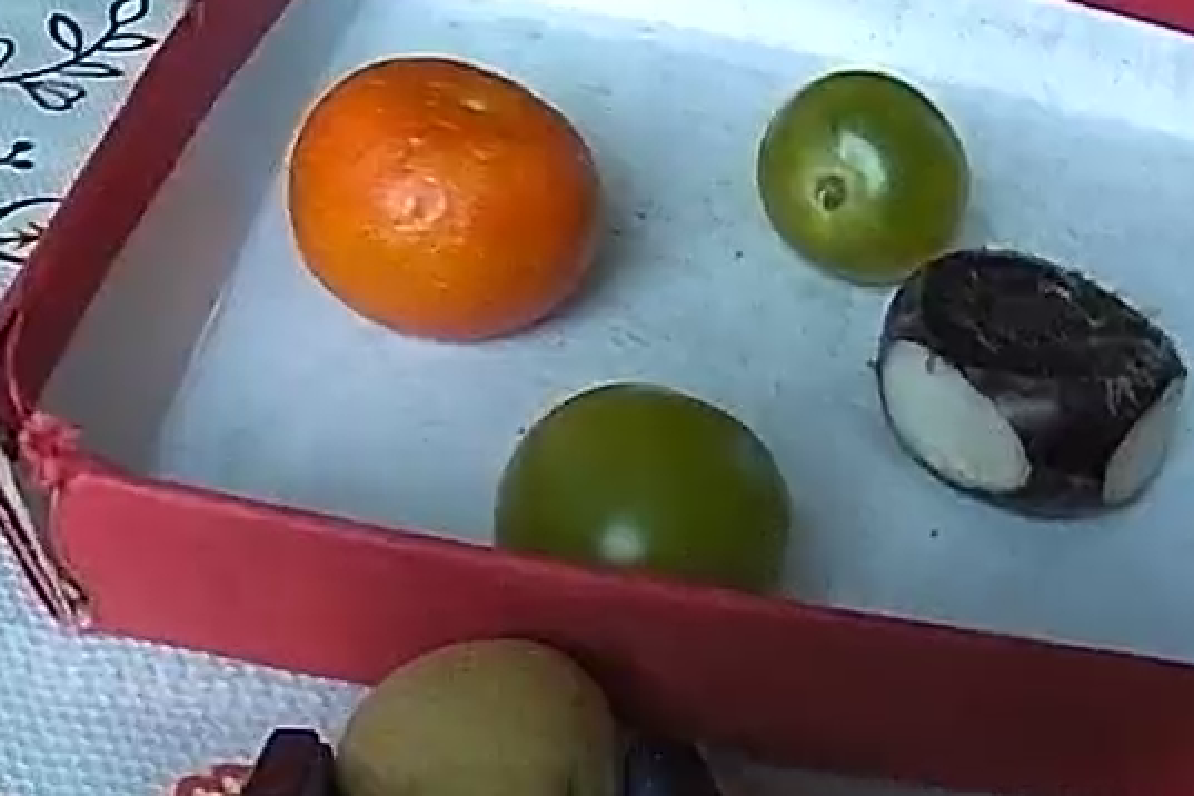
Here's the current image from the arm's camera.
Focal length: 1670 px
Scanning the image right to left, which of the orange at (439, 192) or the green fruit at (623, 472) would the arm reach last? Answer in JSON. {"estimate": "the orange"}
If the arm must approach the orange at (439, 192) from the side without crossing over the green fruit at (623, 472) in the image, should it come from the left or right? Answer in JSON. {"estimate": "left"}
With y measured downward from the top of the image, whose center has the higher y number, the orange at (439, 192) or the green fruit at (623, 472)? Answer in JSON. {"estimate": "the green fruit"}
